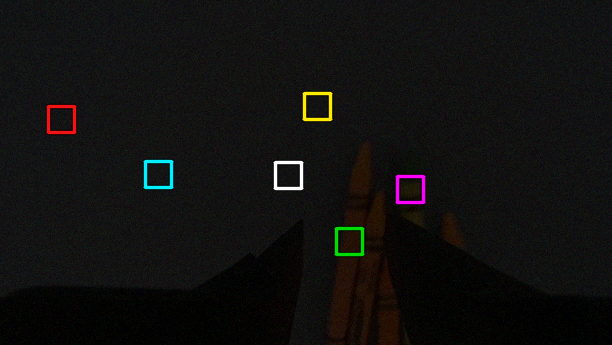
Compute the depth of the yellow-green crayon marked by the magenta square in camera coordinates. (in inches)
From where the picture was taken, the yellow-green crayon marked by the magenta square is about 4.7 inches away.
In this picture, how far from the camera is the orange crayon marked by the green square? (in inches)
From the viewpoint of this photo, the orange crayon marked by the green square is 4.8 inches away.
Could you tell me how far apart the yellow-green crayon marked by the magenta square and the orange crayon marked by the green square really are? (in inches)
Straight-line distance, the yellow-green crayon marked by the magenta square to the orange crayon marked by the green square: 1.2 inches.
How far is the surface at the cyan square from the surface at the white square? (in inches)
The distance from the surface at the cyan square to the surface at the white square is 2.3 inches.
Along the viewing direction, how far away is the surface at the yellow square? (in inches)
The camera depth at the surface at the yellow square is 5.1 inches.
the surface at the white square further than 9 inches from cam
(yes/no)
no
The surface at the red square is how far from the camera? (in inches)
The depth of the surface at the red square is 5.6 inches.
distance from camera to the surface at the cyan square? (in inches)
The surface at the cyan square has a depth from the camera of 5.5 inches.
